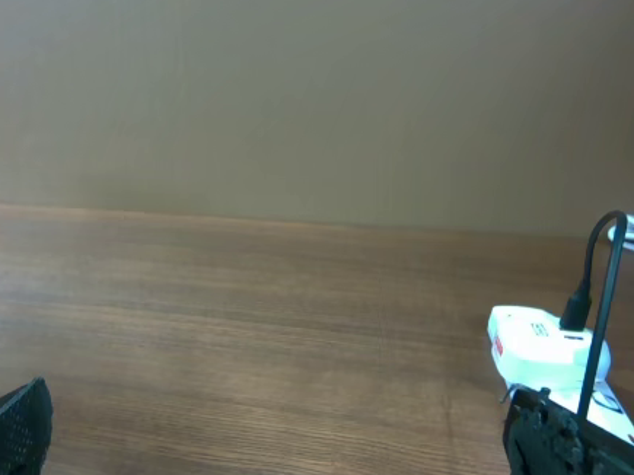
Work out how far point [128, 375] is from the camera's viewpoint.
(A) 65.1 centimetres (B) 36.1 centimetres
(B)
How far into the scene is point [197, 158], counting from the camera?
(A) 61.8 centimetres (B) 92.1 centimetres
(A)
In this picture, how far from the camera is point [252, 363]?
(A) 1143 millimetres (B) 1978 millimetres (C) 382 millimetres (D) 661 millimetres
(C)
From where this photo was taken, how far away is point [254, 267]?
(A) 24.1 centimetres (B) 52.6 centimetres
(B)
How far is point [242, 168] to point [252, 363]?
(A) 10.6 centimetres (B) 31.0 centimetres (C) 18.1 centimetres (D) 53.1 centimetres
(B)
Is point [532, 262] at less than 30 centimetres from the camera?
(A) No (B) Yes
(A)
